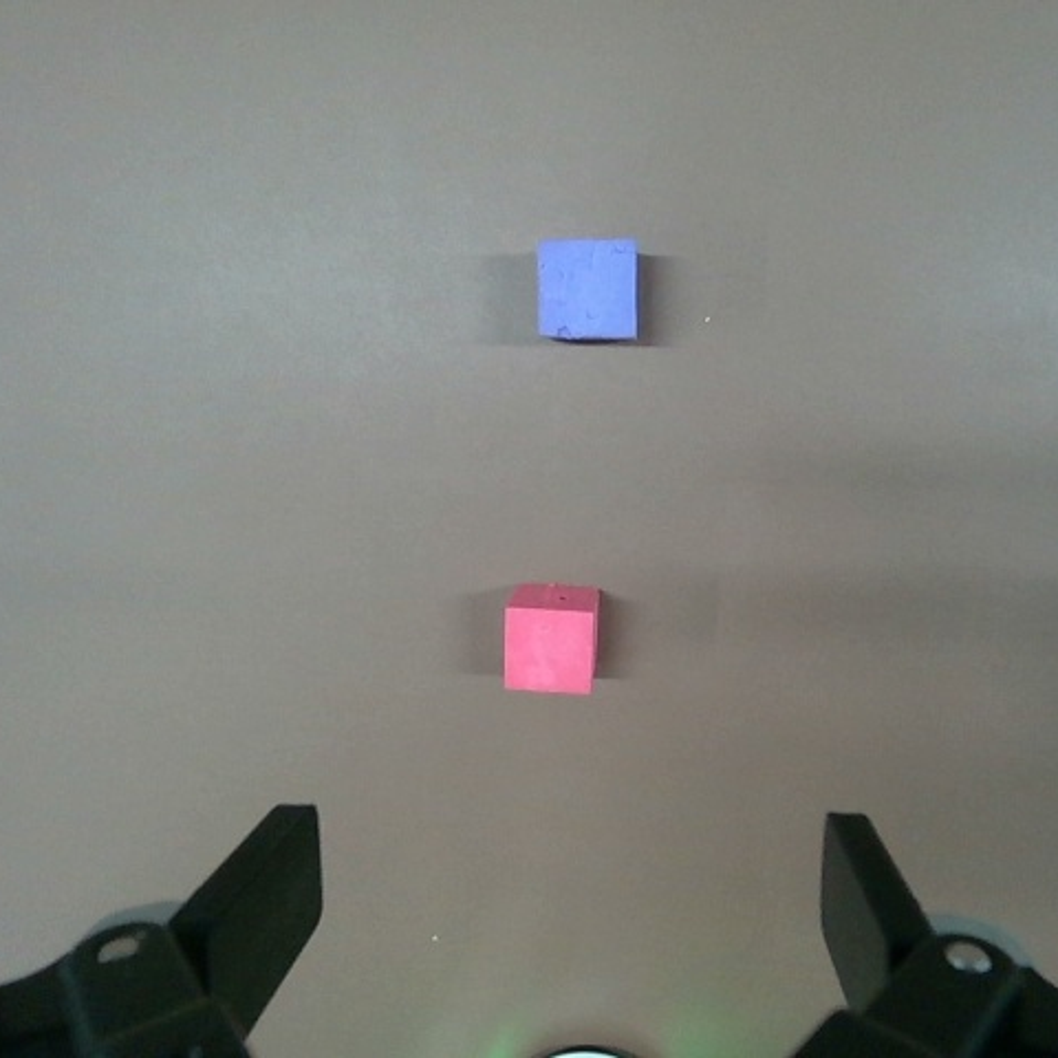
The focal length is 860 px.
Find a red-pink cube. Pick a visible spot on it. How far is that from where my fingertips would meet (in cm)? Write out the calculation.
Where the fingertips would meet: at (572, 861), depth ≈ 16.4 cm
Red-pink cube: at (554, 638), depth ≈ 57.6 cm
Forward = object depth − fingertip depth = 57.6 − 16.4 = 41.2 cm
Right of the fingertips ≈ -3.8 cm
Down from the fingertips ≈ 0.5 cm
Straight-line distance = √(forward² + right² + down²) = √(41.2² + (-3.8)² + 0.5²) = 41.4 cm
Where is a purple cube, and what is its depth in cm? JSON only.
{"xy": [587, 287], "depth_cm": 53.1}
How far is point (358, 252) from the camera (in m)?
0.583
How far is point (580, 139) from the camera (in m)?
0.567
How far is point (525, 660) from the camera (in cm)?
57.9
